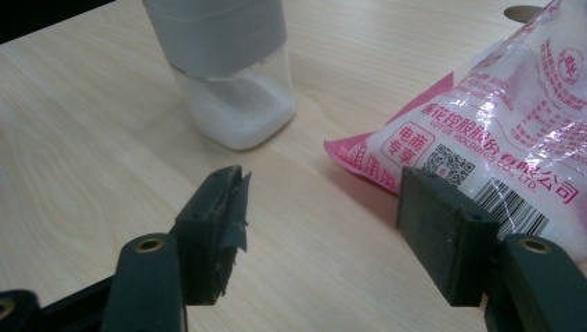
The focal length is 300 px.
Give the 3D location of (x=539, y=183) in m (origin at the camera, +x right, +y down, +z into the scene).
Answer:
(0.105, 0.007, 0.127)

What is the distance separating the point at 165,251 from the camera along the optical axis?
63 mm

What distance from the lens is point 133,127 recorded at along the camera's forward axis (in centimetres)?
26.9

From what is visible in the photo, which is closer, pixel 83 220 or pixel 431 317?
pixel 431 317

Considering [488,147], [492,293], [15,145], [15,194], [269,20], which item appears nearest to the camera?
[492,293]

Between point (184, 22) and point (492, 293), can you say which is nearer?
point (492, 293)

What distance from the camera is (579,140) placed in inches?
5.35

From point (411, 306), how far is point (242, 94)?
0.159 meters

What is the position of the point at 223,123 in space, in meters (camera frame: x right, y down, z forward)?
(-0.050, -0.030, 0.216)

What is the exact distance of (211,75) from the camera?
18.0 centimetres

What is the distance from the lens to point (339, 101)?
0.857ft

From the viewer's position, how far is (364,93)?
26.6 cm

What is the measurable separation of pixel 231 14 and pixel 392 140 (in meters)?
0.112

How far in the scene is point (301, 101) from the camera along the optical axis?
267 mm

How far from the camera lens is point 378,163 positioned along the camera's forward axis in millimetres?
178

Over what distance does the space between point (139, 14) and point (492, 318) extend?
0.540 meters

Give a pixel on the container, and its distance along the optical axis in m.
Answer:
[229, 83], 0.190 m

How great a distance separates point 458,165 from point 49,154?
312 millimetres
